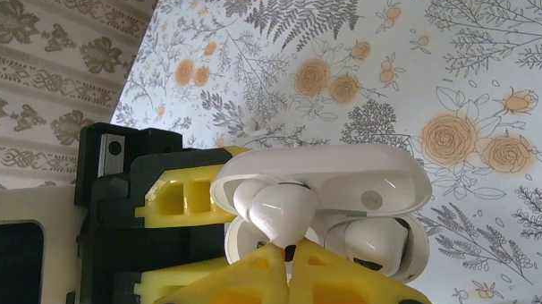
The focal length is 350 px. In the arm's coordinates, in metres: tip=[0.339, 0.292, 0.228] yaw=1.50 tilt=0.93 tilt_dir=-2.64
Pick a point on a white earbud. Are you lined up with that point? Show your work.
White earbud: at (276, 215)
Where the gripper would land if it went straight down: (452, 244)
Error right in the picture ≈ 0.003 m
Error up in the picture ≈ 0.011 m
Picture right, in the arm's axes = (cos(yaw), sin(yaw)) = (cos(1.50), sin(1.50)) = (0.071, 0.997)
Picture up, in the arm's axes = (-sin(yaw), cos(yaw)) = (-0.997, 0.071)
Move = error right × picture right + error up × picture up = 0.003 × (0.071, 0.997) + 0.011 × (-0.997, 0.071) = (-0.011, 0.004) m
Goal = tip + move = (0.339, 0.292) + (-0.011, 0.004) = (0.328, 0.296) m
Distance to move = √((-0.011)² + 0.004²) = 0.012 m
Lined up (within 0.02 m)? 0.012 < 0.02, so yes
